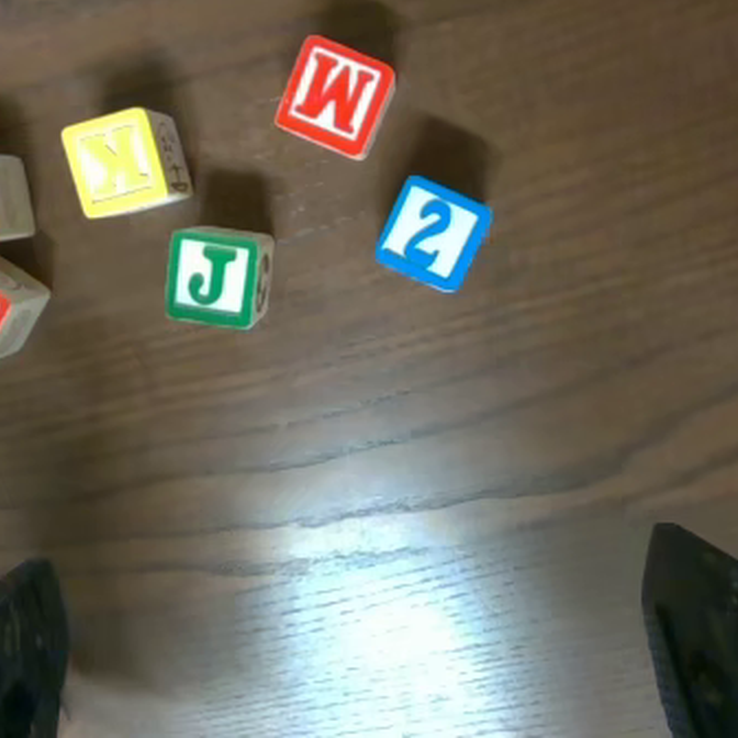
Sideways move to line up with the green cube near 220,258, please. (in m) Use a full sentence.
Compared with the fingertips, the green cube near 220,258 sits off to the side by 0.038 m to the left.

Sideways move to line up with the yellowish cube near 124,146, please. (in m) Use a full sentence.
Compared with the fingertips, the yellowish cube near 124,146 sits off to the side by 0.070 m to the left.

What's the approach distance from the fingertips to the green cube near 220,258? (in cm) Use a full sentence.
Looking down the gripper's axis, the fingertips are behind the green cube near 220,258 by 15.4 cm.

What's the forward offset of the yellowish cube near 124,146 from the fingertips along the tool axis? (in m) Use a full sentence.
The approach depth from the fingertips to the yellowish cube near 124,146 is about 0.165 m.

